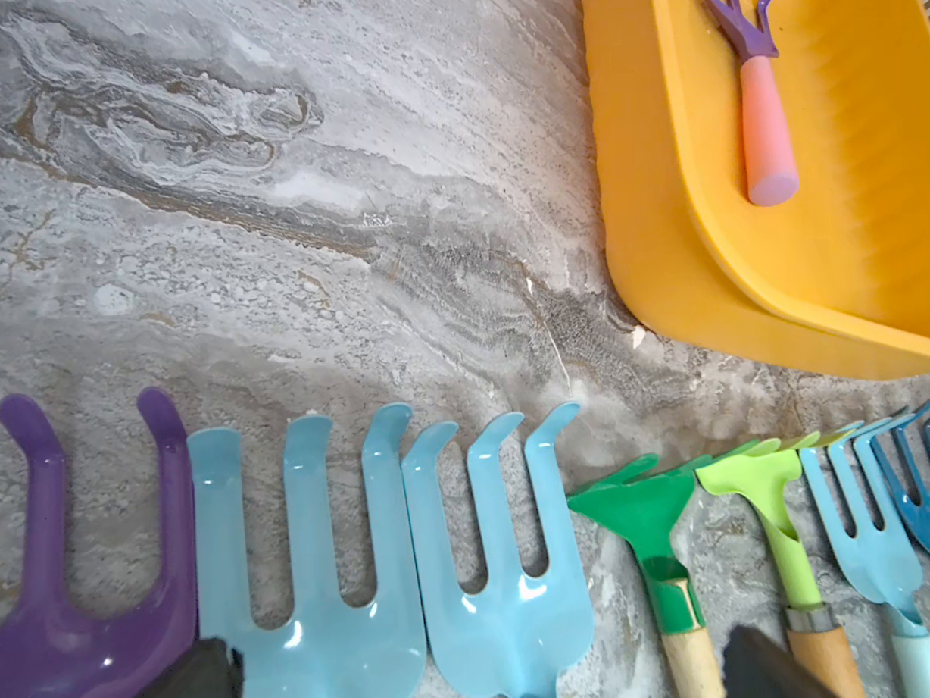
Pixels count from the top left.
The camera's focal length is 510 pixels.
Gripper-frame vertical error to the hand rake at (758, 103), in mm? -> up 81 mm
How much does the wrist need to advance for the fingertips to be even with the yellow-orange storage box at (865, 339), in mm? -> 128 mm
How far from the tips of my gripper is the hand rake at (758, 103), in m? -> 0.336 m
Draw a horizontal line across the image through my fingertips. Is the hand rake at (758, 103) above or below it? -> above
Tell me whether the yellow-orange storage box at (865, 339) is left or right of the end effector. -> right
